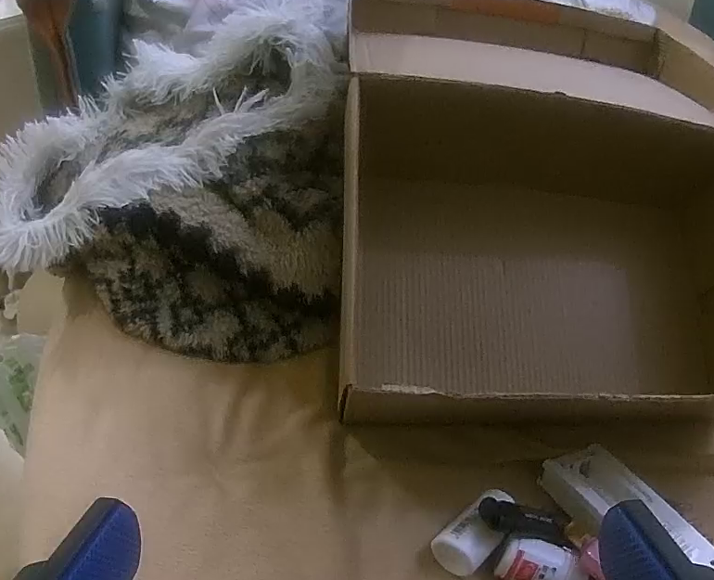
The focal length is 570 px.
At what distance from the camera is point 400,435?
0.384m

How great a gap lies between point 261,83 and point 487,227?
209 mm

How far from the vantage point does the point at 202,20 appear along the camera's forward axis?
0.557 meters

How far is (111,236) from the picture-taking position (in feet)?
1.309

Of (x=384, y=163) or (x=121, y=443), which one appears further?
(x=384, y=163)

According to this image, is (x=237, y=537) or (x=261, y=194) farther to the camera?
(x=261, y=194)

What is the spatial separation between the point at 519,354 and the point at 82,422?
1.048 feet

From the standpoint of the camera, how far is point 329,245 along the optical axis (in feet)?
1.374

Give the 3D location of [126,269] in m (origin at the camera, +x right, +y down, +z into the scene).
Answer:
(-0.170, -0.017, 0.398)

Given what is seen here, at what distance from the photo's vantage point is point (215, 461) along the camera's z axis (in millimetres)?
361

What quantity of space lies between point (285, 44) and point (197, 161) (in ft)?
0.384

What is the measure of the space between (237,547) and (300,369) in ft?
0.445

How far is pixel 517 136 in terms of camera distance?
0.397 metres

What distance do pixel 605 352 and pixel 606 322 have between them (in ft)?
0.082

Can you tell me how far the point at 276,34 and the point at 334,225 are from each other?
0.163 metres

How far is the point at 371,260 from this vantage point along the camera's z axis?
1.378 ft

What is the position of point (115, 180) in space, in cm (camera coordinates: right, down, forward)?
(-18.6, -8.7, 41.0)

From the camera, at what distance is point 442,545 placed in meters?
0.313

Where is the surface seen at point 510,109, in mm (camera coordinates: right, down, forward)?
(106, -127, 376)

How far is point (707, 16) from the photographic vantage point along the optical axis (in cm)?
129.7

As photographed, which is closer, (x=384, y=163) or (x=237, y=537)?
(x=237, y=537)
